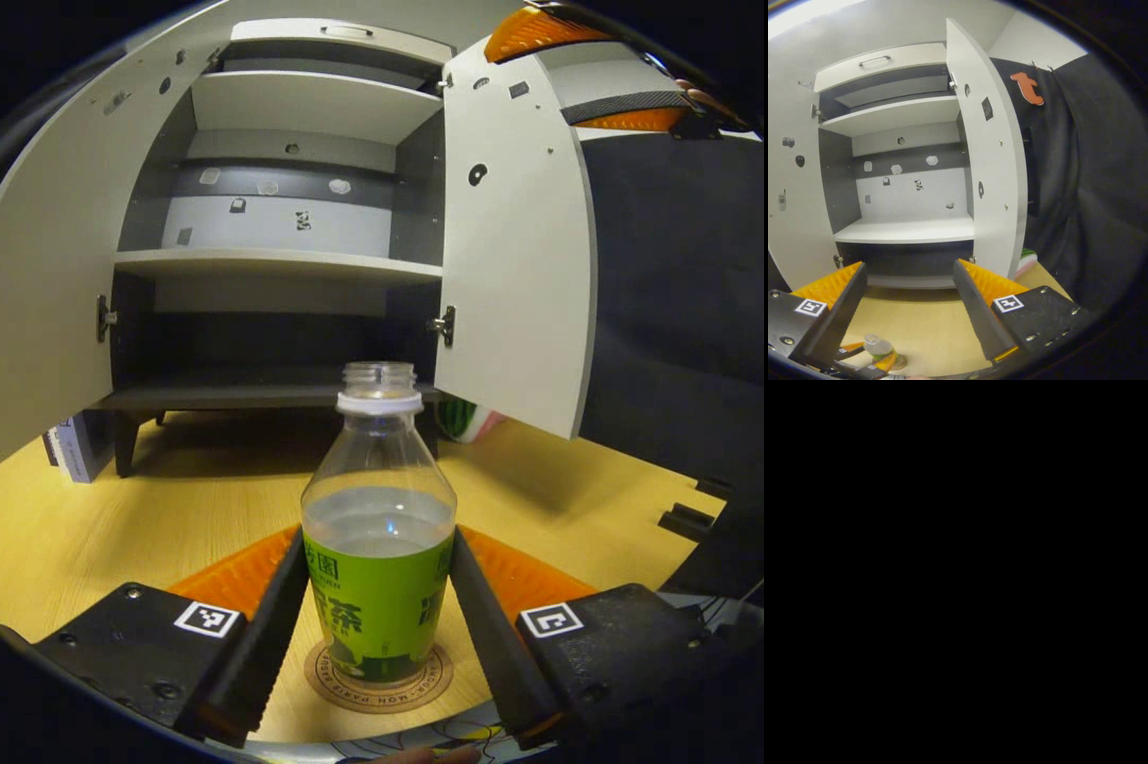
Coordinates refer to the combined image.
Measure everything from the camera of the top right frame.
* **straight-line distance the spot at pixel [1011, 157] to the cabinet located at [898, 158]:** 22.4 inches
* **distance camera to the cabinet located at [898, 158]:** 26.5 inches
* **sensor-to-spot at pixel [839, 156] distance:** 20.4 inches
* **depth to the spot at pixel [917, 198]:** 28.1 inches
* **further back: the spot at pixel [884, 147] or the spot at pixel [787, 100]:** the spot at pixel [884, 147]
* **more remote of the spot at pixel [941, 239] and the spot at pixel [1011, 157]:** the spot at pixel [941, 239]
